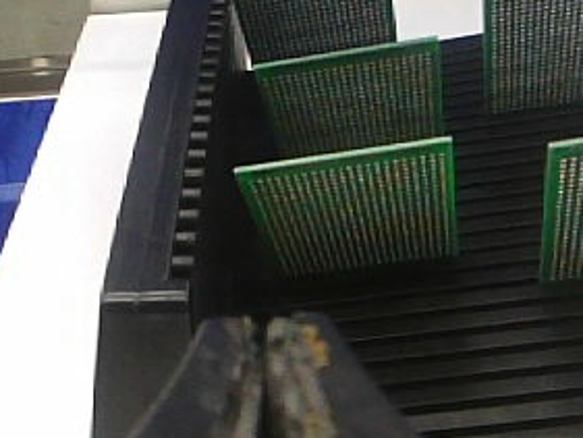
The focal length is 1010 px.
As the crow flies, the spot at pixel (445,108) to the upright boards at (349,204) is 129 millimetres.
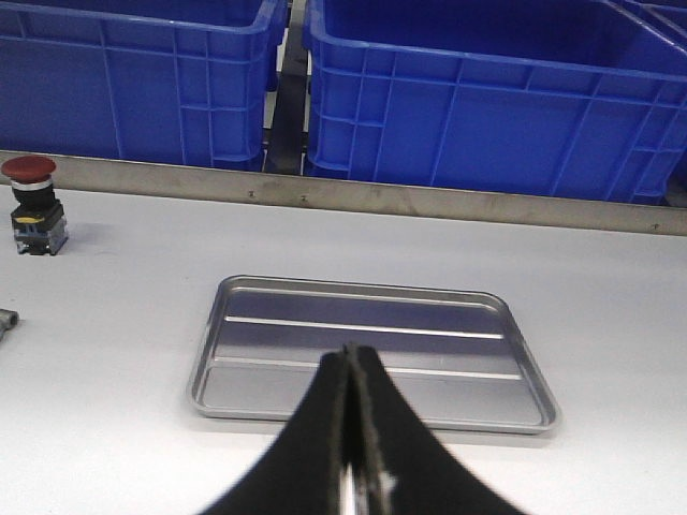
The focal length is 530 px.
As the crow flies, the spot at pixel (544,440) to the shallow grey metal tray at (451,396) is 62 millimetres.
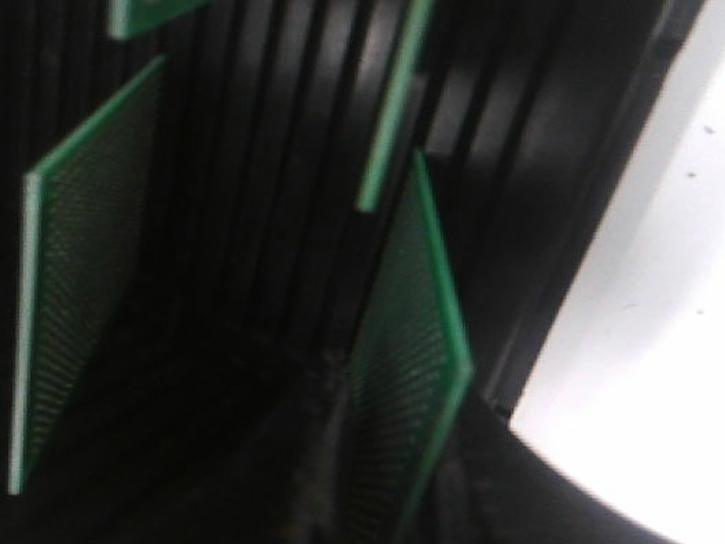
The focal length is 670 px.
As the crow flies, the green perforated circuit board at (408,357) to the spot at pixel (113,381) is 94 millimetres.
